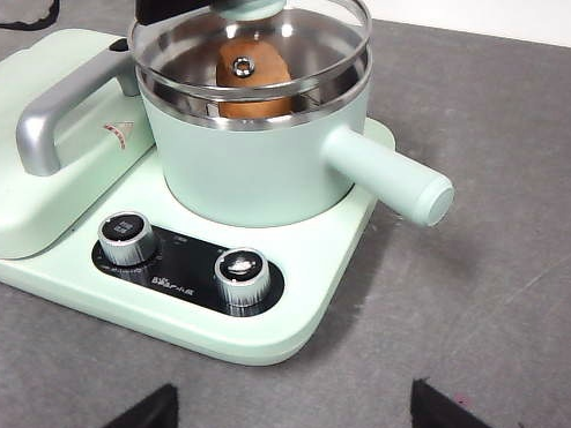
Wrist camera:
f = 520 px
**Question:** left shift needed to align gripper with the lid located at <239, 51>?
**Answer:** yep

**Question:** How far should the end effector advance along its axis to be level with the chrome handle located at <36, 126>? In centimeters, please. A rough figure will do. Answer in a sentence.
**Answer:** Along where the gripper points, the separation between its tips and the chrome handle located at <36, 126> is 24 centimetres.

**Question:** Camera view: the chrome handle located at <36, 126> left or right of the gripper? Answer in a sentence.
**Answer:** Horizontally, the chrome handle located at <36, 126> is offset from the gripper to the left.

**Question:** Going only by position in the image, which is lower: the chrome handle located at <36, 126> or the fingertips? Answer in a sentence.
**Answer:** The fingertips are lower in the image.

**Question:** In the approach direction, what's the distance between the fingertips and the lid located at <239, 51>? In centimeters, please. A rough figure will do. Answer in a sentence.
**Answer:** Ignoring sideways offset, the lid located at <239, 51> is ahead of the fingertips along the approach axis by 27 centimetres.

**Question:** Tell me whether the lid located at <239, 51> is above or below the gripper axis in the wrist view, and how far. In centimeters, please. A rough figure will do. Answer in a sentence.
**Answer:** Measured in the wrist cam image, the lid located at <239, 51>'s vertical distance from the end effector's aim line is 9 centimetres up.

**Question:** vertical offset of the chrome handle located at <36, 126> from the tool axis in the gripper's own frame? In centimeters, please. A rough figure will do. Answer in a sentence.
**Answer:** In the tool frame, the up-or-down offset from the tool line to the chrome handle located at <36, 126> is 4 centimetres up.

